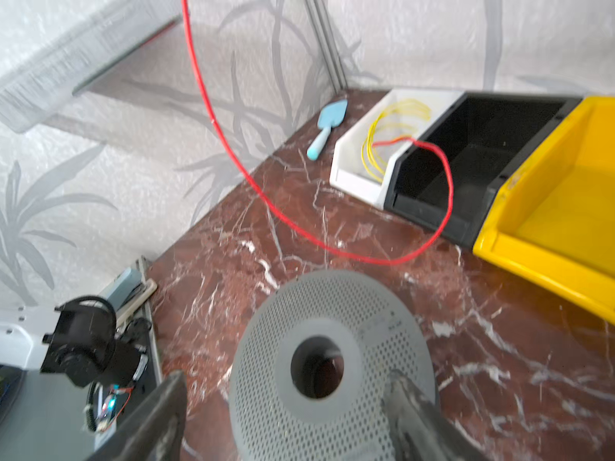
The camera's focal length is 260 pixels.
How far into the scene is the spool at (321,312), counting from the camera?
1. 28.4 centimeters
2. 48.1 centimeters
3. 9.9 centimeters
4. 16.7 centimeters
1.
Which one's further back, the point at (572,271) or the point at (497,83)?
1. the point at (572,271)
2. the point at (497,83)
2.
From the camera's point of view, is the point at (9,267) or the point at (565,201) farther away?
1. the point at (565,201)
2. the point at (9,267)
2.
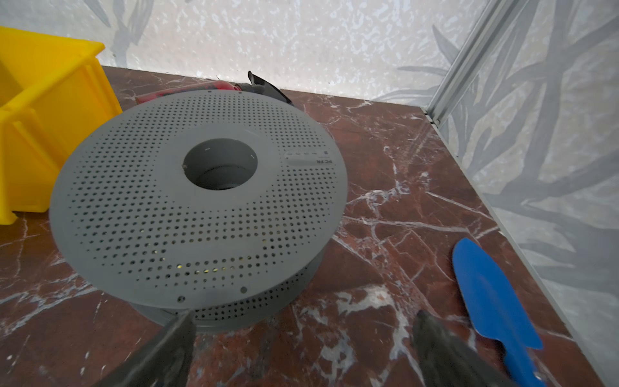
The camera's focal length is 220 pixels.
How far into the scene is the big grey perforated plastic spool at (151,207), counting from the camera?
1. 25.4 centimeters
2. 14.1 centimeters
2.
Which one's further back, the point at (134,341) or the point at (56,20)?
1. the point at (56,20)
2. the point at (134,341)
1.
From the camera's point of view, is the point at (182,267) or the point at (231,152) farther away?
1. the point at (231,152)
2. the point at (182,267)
1.
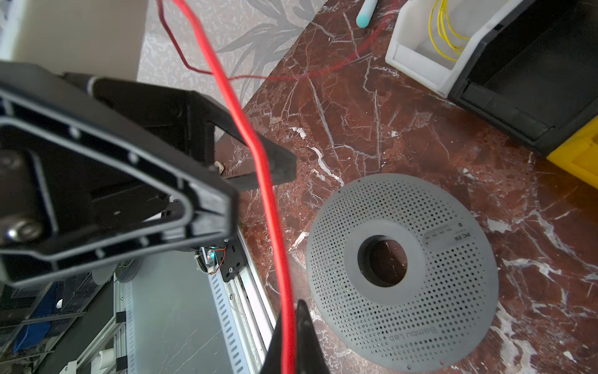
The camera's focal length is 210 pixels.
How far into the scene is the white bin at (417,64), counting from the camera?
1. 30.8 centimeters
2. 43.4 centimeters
1.
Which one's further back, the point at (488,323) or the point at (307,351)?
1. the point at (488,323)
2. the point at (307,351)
1.
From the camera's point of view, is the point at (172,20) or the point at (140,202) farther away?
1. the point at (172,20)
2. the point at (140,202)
1.
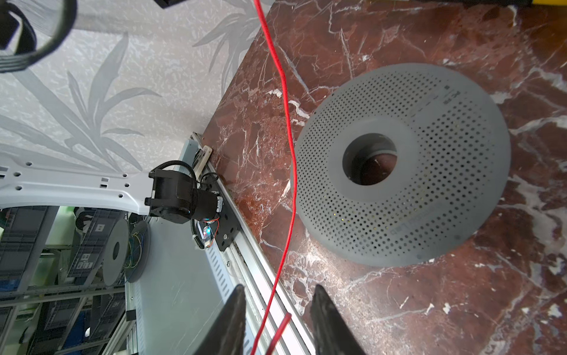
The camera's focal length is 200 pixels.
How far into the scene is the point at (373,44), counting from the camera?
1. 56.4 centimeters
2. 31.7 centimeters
2.
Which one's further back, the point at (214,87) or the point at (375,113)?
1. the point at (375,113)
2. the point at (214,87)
2.
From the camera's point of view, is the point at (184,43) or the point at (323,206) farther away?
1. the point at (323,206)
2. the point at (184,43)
2.
